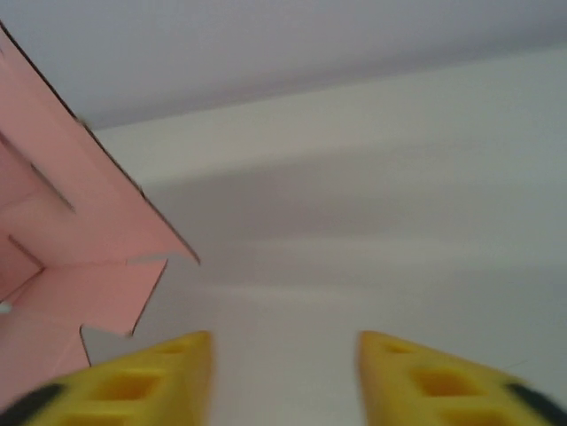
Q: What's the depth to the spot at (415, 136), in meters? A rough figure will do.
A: Looks like 0.37 meters.
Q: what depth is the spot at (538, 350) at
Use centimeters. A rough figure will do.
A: Approximately 21 centimeters.
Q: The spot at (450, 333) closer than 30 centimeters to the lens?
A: Yes.
